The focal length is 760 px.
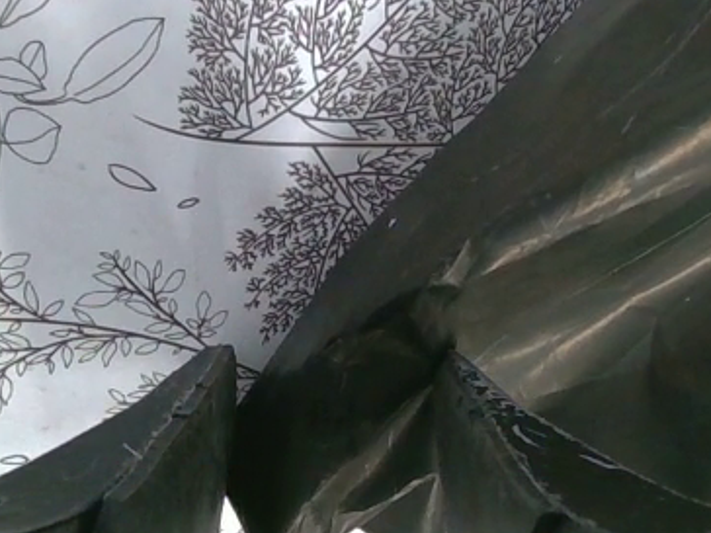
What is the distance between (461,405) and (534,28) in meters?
0.083

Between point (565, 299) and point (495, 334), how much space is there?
13 millimetres

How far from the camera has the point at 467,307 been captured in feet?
0.391

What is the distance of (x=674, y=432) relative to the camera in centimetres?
13.2

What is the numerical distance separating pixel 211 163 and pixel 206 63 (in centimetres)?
1.8

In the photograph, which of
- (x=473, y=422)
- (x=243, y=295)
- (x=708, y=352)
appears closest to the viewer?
(x=473, y=422)

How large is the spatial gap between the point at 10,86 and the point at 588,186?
93 millimetres

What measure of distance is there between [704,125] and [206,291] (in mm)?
91

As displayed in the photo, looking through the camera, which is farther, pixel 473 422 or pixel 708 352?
pixel 708 352

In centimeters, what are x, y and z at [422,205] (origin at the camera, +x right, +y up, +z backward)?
(1.1, 1.0, -12.7)

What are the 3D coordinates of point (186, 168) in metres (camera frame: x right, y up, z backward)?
(-0.031, 0.018, -0.138)

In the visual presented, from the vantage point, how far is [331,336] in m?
0.124

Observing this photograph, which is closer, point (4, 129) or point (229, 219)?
point (4, 129)

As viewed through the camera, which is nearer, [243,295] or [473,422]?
[473,422]

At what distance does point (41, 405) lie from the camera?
14.1cm

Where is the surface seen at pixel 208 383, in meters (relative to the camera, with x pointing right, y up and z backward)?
(-0.024, -0.019, -0.123)

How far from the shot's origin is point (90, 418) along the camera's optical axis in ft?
0.477

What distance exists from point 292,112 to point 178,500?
74 mm

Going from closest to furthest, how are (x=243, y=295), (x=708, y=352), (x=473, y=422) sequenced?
(x=473, y=422), (x=708, y=352), (x=243, y=295)

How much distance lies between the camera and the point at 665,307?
0.127m

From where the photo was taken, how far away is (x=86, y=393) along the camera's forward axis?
144 millimetres

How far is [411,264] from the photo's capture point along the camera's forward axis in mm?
119

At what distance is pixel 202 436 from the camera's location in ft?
0.378
